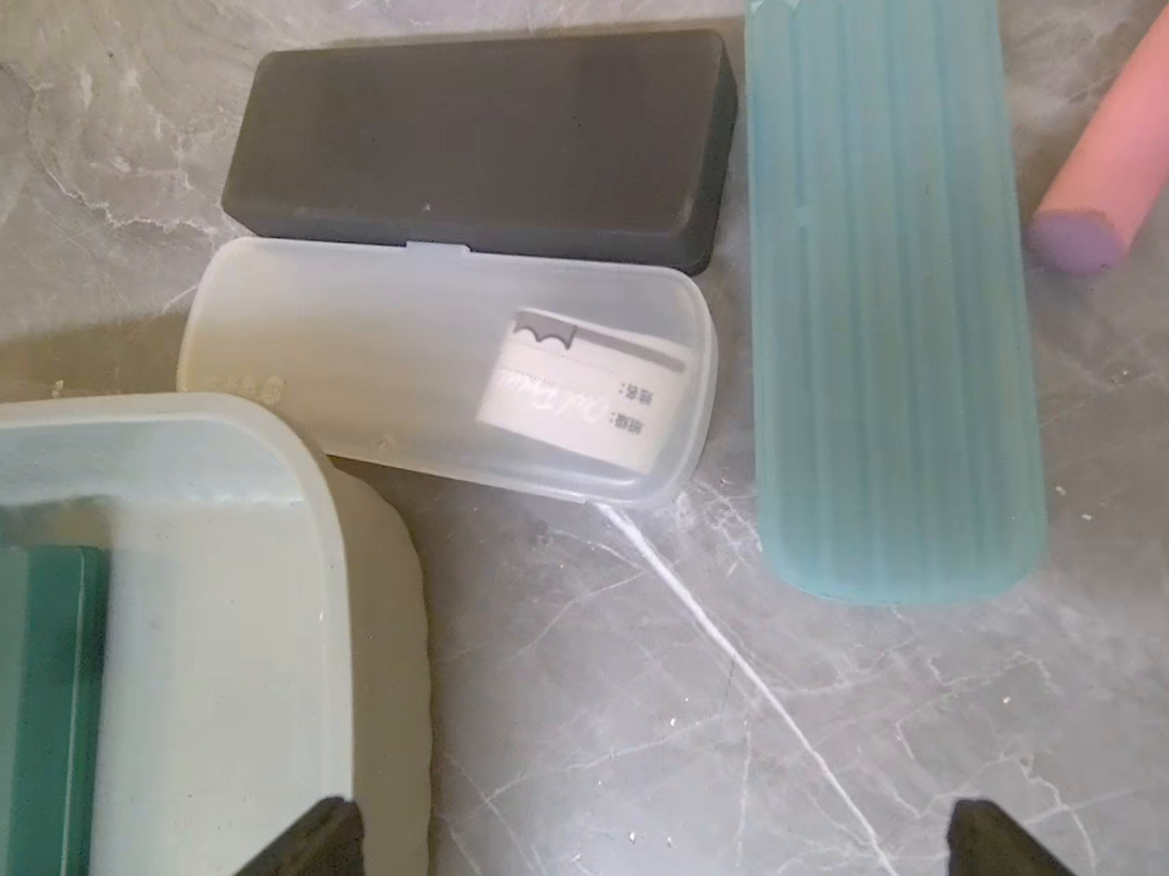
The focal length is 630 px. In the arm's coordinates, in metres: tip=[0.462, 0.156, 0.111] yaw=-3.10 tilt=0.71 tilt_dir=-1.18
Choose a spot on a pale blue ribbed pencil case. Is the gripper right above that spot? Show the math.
Pale blue ribbed pencil case: pixel (899, 482)
Going straight down, the gripper lands at: (737, 721)
Gap right in the image: about 0.051 m
Gap up in the image: about 0.067 m
Image right, in the arm's axes = (cos(yaw), sin(yaw)) = (cos(-3.10), sin(-3.10)) = (-0.999, -0.042)
Image up, in the arm's axes = (-sin(yaw), cos(yaw)) = (0.042, -0.999)
Move = gap right * image right + gap up * image up = 0.051 * (-0.999, -0.042) + 0.067 * (0.042, -0.999) = (-0.048, -0.069) m
Target = tip + move = (0.462, 0.156) + (-0.048, -0.069) = (0.414, 0.087) m
Length of the move = sqrt((-0.048)^2 + (-0.069)^2) = 0.084 m
Lined up (within 0.02 m)? 0.084 >= 0.02, so no
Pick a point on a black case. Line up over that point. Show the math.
Black case: pixel (553, 145)
Going straight down, the gripper lands at: (737, 721)
Gap right in the image: about -0.059 m
Gap up in the image: about 0.183 m
Image right, in the arm's axes = (cos(yaw), sin(yaw)) = (cos(-3.10), sin(-3.10)) = (-0.999, -0.042)
Image up, in the arm's axes = (-sin(yaw), cos(yaw)) = (0.042, -0.999)
Move = gap right * image right + gap up * image up = -0.059 * (-0.999, -0.042) + 0.183 * (0.042, -0.999) = (0.067, -0.180) m
Target = tip + move = (0.462, 0.156) + (0.067, -0.180) = (0.529, -0.024) m
Length of the move = sqrt(0.067^2 + (-0.180)^2) = 0.192 m
Lined up before moving (within 0.02 m)? 0.192 >= 0.02, so no
